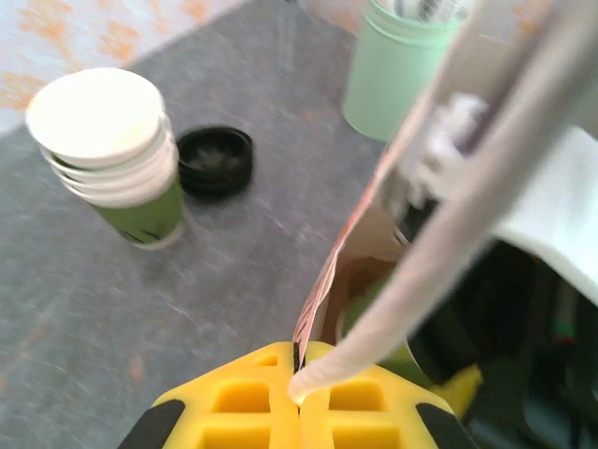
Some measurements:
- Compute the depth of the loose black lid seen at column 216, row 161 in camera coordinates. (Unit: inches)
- approximately 16.2 in
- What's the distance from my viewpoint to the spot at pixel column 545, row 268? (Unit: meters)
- approximately 0.123 m
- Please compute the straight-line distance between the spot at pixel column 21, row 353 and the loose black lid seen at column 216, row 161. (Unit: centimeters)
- approximately 25.6 cm
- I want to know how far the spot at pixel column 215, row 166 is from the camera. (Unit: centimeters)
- approximately 39.8 cm
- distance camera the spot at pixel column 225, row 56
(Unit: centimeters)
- approximately 55.4 cm
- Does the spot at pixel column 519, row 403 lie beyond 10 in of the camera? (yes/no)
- no
